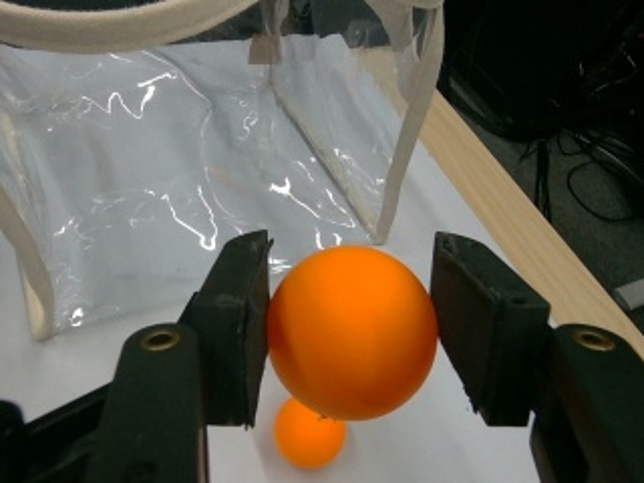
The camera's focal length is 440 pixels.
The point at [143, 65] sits 37.8 cm from the camera.
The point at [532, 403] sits 7.5 cm from the camera.
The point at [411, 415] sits 27.9 cm from the camera.
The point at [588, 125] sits 165.1 cm from the camera.
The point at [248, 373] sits 7.5 cm from the camera.
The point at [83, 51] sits 11.1 cm from the camera.
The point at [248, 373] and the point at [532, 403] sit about 4.9 cm from each other.
